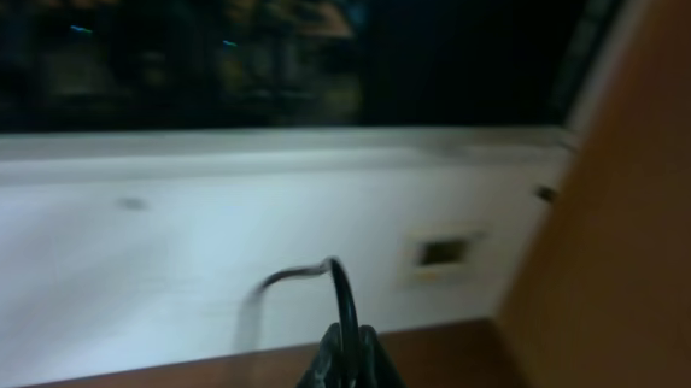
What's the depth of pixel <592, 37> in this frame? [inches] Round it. 20 in.
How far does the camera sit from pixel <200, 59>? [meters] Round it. 0.42 m.
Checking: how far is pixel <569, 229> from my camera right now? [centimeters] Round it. 56 cm.
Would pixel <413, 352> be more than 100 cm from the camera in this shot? No.
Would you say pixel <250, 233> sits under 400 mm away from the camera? No.
